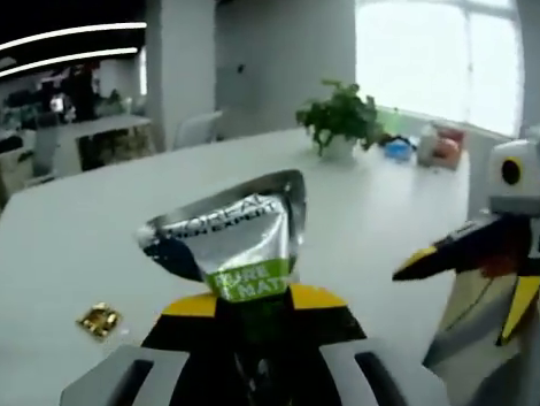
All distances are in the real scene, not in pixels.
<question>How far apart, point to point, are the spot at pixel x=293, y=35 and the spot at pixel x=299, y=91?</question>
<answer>approx 0.73 m</answer>
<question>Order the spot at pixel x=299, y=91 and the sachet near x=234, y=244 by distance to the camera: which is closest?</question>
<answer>Closer: the sachet near x=234, y=244</answer>
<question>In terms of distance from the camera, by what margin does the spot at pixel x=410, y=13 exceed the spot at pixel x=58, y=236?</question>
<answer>It's 1.07 m deeper.</answer>
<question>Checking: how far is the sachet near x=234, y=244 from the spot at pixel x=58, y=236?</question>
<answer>Roughly 0.62 m.</answer>
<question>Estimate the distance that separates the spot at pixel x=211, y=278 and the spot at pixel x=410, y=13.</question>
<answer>approx 2.68 m</answer>
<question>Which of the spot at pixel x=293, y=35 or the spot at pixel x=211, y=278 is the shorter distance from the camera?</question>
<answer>I'd say the spot at pixel x=211, y=278.</answer>
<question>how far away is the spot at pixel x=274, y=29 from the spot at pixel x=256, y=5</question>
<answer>About 0.56 m.</answer>
